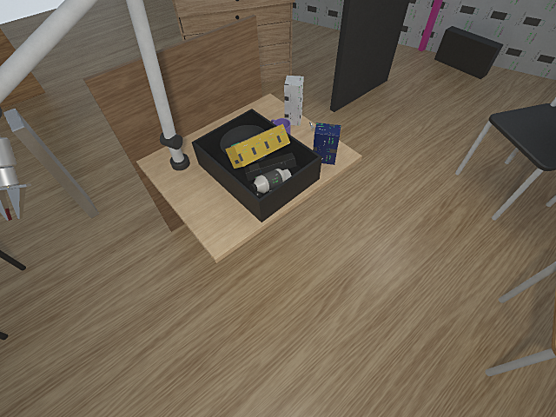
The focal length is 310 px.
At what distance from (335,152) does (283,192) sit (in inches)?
11.41

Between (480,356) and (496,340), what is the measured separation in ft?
0.391

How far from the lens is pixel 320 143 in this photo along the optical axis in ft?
3.848

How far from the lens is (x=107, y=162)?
2.222 metres

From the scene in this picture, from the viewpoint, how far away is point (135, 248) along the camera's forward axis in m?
1.790

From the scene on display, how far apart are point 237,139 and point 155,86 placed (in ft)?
1.219

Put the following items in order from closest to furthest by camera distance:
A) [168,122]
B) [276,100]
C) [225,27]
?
1. [168,122]
2. [225,27]
3. [276,100]

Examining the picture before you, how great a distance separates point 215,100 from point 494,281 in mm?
1707

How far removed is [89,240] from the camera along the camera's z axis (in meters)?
1.830

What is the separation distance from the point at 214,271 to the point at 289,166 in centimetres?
82.6

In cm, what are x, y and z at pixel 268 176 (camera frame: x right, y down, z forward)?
(-3.5, -11.2, 108.8)

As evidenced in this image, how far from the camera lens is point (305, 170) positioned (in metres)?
1.081

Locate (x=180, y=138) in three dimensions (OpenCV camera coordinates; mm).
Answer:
(-369, -264, 1158)

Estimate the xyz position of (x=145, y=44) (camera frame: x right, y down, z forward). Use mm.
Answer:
(-387, -479, 896)

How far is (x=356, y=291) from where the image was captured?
1.601 metres

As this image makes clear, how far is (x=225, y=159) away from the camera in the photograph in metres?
1.278

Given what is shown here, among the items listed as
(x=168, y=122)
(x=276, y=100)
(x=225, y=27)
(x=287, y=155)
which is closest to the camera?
(x=168, y=122)

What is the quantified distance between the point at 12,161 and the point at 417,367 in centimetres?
164.5

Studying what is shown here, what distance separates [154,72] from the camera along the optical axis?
37.67 inches

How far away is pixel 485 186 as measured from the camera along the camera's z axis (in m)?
1.997

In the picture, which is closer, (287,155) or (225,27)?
(287,155)

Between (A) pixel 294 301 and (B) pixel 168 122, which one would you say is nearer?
(B) pixel 168 122

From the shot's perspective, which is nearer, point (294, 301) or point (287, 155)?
point (287, 155)
